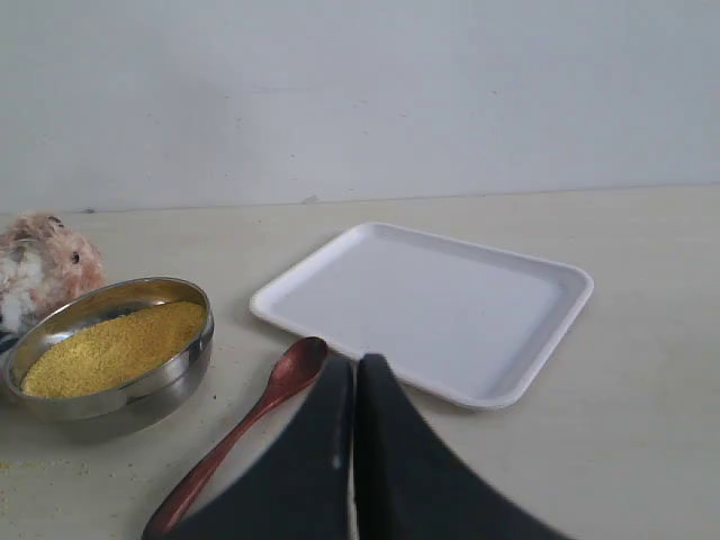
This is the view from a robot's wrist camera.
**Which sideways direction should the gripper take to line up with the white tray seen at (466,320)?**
right

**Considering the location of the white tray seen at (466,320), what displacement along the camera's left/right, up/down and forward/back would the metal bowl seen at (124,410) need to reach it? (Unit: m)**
0.24 m right / 0.04 m up / 0.10 m forward

